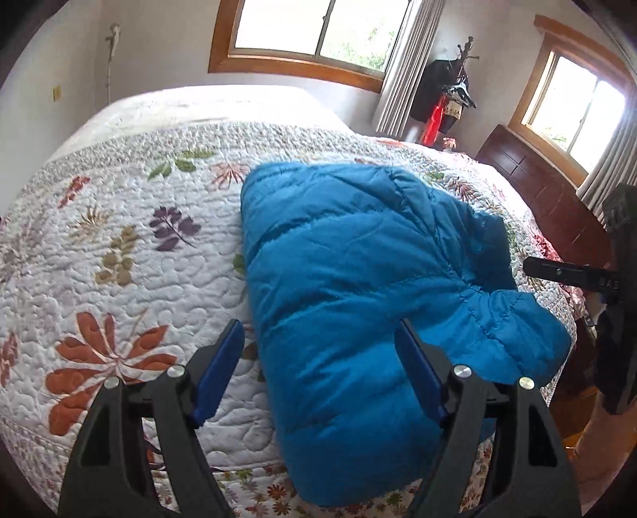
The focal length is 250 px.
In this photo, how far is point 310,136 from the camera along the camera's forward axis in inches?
20.47

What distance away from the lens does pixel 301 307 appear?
5.65 inches

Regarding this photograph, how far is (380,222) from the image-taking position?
0.599 feet

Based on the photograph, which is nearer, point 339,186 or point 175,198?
point 339,186

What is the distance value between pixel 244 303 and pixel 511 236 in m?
0.638

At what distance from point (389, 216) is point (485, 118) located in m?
2.785

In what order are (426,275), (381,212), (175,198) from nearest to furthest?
(426,275), (381,212), (175,198)

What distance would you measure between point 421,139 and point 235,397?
251.4cm

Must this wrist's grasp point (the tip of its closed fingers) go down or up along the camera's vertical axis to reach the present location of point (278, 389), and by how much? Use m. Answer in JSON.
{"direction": "down", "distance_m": 0.037}

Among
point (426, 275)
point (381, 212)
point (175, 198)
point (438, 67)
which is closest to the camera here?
point (426, 275)

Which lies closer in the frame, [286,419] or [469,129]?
[286,419]

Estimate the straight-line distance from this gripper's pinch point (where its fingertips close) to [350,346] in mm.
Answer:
21

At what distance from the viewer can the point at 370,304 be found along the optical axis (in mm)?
144

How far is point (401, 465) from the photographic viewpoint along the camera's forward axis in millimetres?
88

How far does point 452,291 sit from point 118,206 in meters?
0.420

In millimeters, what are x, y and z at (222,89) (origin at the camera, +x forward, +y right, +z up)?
(797, -416, 738)

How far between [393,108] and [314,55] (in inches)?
32.47

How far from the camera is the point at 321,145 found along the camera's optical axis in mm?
499

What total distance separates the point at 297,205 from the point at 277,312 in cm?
9.1

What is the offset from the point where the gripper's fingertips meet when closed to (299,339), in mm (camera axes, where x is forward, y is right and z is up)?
(2, -11, -9)

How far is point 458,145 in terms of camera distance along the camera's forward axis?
221.0cm

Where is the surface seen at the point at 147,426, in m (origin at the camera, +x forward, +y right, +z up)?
(0.123, -0.136, -0.129)

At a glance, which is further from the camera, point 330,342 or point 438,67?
point 438,67

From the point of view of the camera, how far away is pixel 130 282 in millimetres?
201

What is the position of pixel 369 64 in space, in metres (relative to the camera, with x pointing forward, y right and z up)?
(1.623, 0.444, 1.763)

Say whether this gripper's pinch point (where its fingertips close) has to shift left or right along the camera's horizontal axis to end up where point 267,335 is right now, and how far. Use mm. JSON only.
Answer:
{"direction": "left", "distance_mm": 32}

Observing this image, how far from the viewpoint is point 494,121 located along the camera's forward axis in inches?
68.92
